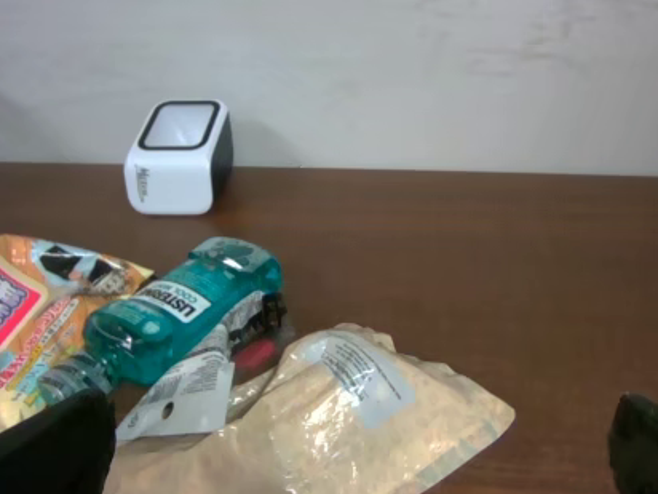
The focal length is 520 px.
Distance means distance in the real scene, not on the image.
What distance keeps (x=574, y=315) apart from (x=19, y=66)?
0.668 m

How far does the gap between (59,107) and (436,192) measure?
0.477 metres

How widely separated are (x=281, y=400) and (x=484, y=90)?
1.385 feet

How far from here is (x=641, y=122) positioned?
1.775ft

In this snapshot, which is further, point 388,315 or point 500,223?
point 500,223

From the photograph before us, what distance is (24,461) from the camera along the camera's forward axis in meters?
0.075

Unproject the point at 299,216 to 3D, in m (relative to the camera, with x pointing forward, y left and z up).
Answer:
(0.535, 0.029, 0.032)

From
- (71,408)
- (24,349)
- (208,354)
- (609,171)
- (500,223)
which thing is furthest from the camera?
(609,171)

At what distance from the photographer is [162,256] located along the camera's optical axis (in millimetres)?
482

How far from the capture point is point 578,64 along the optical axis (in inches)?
20.53

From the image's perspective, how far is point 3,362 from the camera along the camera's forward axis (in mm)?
335

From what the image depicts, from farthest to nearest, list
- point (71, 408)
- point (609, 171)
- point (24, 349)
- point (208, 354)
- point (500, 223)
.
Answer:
point (609, 171)
point (500, 223)
point (24, 349)
point (208, 354)
point (71, 408)

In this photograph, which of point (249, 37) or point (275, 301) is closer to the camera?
point (275, 301)

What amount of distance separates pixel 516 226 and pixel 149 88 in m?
0.449

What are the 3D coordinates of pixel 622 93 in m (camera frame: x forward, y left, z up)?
(0.528, -0.314, 0.164)

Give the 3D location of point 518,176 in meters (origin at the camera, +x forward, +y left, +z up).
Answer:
(0.587, -0.220, 0.082)

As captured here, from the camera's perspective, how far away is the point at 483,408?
0.892 ft

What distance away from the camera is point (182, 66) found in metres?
0.600

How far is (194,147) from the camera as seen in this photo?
0.528 m

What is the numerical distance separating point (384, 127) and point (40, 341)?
40.5 centimetres

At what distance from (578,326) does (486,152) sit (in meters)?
0.282

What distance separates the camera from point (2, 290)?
363 millimetres

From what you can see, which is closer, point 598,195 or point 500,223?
point 500,223
